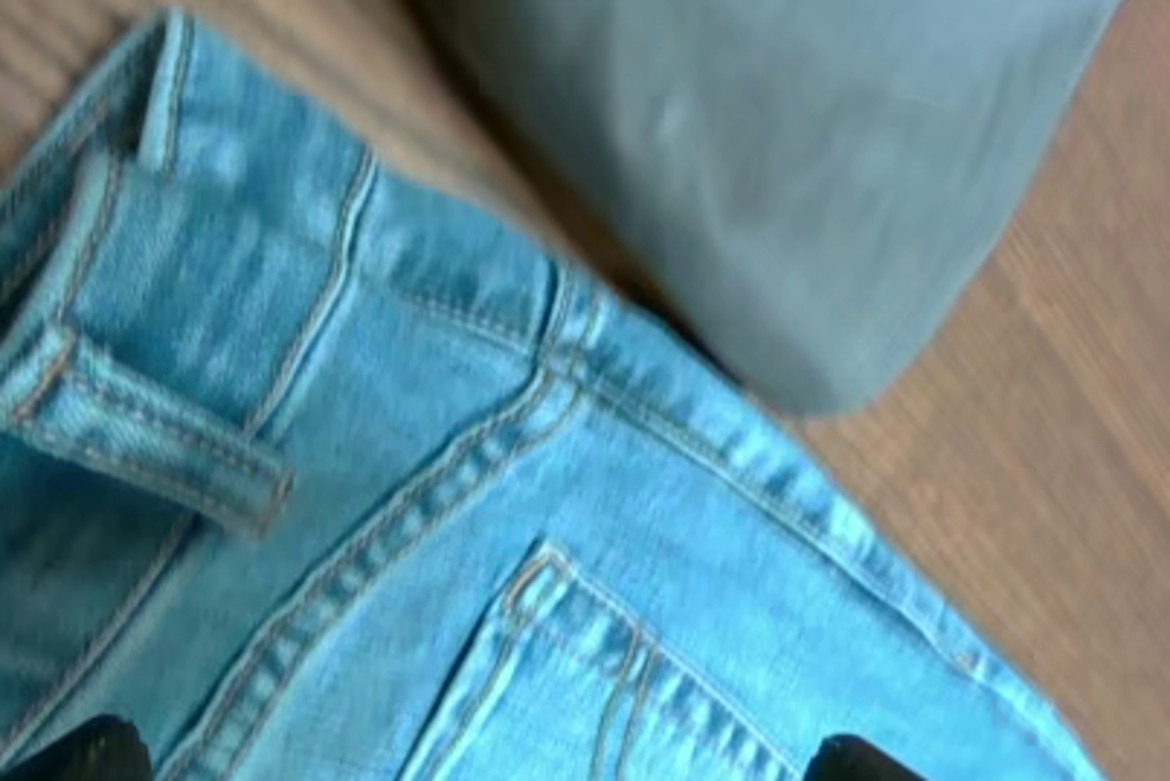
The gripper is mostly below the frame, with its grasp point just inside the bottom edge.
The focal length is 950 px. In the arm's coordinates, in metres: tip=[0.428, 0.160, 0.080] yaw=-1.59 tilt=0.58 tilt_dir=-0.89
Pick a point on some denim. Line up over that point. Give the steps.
Denim: pixel (262, 474)
Where the gripper would land: (288, 597)
Gap right in the image ≈ -0.004 m
Gap up in the image ≈ 0.022 m
Image right, in the arm's axes = (cos(yaw), sin(yaw)) = (cos(-1.59), sin(-1.59)) = (-0.019, -1.000)
Image up, in the arm's axes = (-sin(yaw), cos(yaw)) = (1.000, -0.019)
Move = gap right × image right + gap up × image up = -0.004 × (-0.019, -1.000) + 0.022 × (1.000, -0.019) = (0.022, 0.004) m
Target = tip + move = (0.428, 0.160) + (0.022, 0.004) = (0.450, 0.164) m
Distance to move = √(0.022² + 0.004²) = 0.022 m
Already lined up (within 0.02 m)? 0.022 ≥ 0.02, so no
